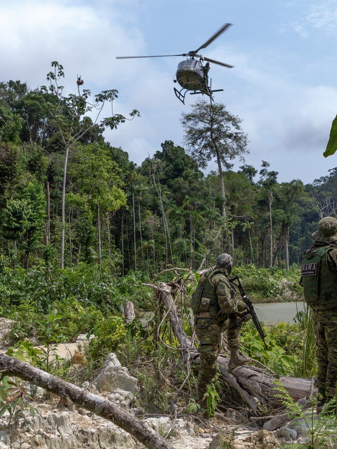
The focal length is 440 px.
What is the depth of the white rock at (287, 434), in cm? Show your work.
Edge pixels: (277, 430), (298, 437)
Real span: about 17.3 cm
Apparent span = sqrt((298 - 277)^2 + (437 - 430)^2) = 22 px
Depth = focal length * real span / apparent span = 440 * 17.3 / 22 = 346.0 cm
